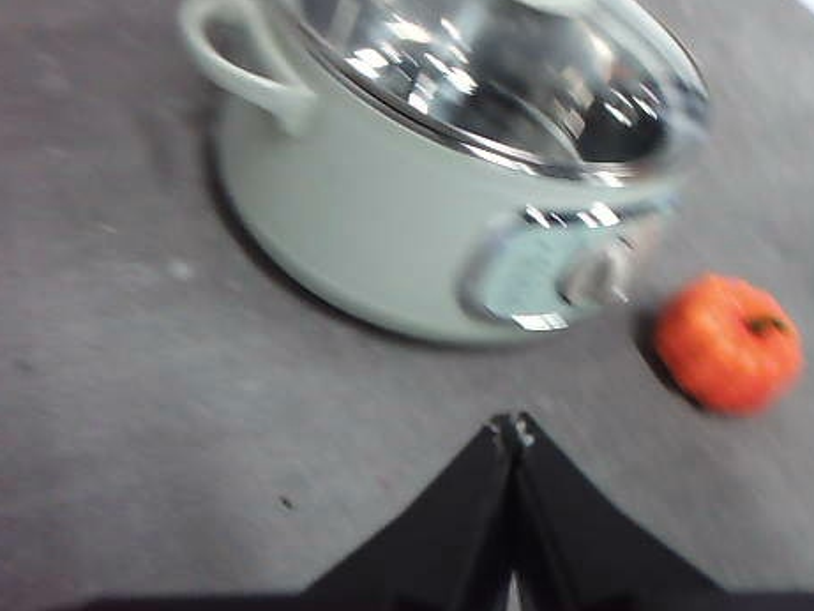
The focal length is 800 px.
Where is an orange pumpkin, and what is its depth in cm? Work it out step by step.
Pixel: (728, 343)
Opposite edges: (687, 288), (770, 400)
Size in pixels = √((770 − 687)² + (400 − 288)²) = 139 px
Physical size ≈ 7.9 cm
Distance from the camera = focal length × physical size ÷ size in pixels = 800 × 7.9 ÷ 139 = 45.5 cm
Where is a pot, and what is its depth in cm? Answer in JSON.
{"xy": [394, 122], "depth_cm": 32.6}
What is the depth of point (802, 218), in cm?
67.4
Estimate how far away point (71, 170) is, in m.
0.421
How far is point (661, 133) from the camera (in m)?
0.431
